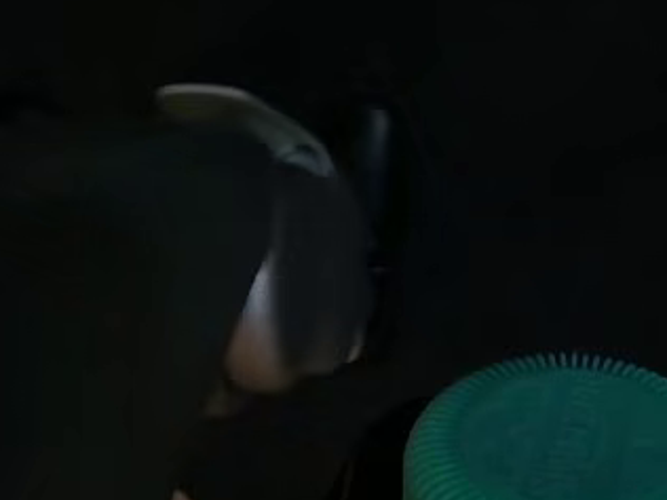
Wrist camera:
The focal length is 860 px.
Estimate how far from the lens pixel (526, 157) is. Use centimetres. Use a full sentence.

From the viewpoint of this photo, pixel (526, 157) is 56.7 centimetres away.

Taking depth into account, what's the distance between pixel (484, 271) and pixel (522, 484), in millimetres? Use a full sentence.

A straight line from pixel (484, 271) to pixel (522, 484) would be 527 millimetres long.

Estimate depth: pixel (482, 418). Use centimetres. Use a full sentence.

Pixel (482, 418) has a depth from the camera of 7.1 centimetres.

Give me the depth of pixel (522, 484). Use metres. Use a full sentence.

From where the picture was taken, pixel (522, 484) is about 0.064 metres away.

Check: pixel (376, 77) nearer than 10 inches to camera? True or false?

false

